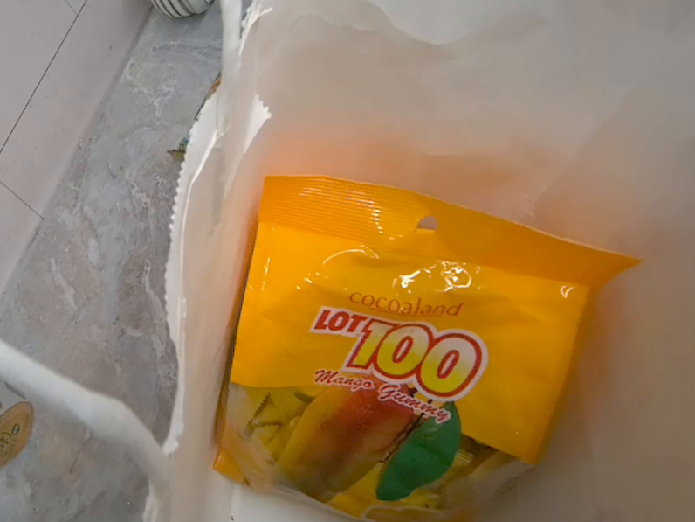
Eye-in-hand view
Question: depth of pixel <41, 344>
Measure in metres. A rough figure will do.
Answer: About 0.50m

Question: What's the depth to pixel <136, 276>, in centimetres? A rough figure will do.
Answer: About 50cm

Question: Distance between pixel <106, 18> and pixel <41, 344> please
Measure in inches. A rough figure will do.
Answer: About 16in

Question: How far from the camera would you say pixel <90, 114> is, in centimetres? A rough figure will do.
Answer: About 66cm

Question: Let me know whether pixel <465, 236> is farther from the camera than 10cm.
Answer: Yes

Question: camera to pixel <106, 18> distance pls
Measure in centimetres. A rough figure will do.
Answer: About 66cm

